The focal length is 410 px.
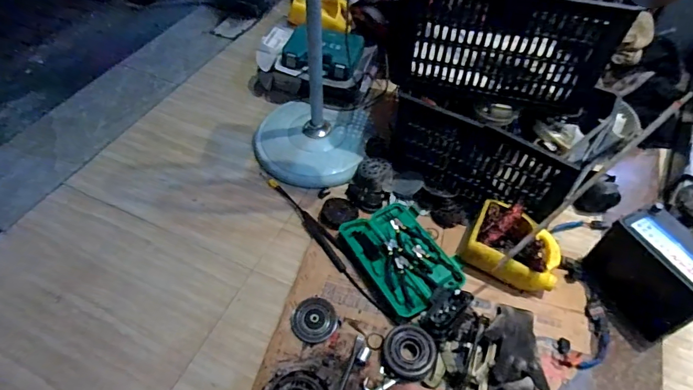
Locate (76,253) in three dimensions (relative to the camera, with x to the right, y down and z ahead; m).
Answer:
(-0.684, 0.149, 1.048)

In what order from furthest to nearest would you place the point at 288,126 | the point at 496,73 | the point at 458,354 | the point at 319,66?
the point at 288,126 → the point at 319,66 → the point at 496,73 → the point at 458,354

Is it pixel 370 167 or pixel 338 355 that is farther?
pixel 370 167

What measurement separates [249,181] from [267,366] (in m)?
0.550

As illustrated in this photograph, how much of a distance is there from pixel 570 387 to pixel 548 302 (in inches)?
7.64

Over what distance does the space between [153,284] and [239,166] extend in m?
0.431

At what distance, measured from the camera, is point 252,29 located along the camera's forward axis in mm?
1876

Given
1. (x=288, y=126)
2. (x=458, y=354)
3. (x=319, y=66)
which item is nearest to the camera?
(x=458, y=354)

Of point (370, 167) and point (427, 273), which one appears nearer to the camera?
point (427, 273)

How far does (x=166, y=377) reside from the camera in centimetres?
89.0

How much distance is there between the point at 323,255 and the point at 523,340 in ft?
1.673

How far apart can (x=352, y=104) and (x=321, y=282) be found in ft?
2.149

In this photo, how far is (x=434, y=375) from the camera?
2.902 ft

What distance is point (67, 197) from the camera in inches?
43.84

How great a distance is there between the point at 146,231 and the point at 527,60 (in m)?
1.052

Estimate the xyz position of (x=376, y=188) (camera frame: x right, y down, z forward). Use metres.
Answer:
(0.087, -0.017, 1.198)

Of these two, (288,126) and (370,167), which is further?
(288,126)

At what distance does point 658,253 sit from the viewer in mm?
892

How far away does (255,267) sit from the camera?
106.5 cm

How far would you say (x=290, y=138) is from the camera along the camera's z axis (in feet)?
4.334

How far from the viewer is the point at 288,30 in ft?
4.961

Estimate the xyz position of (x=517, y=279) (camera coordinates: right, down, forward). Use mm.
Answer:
(394, 194, 955)

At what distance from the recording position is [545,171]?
3.267ft
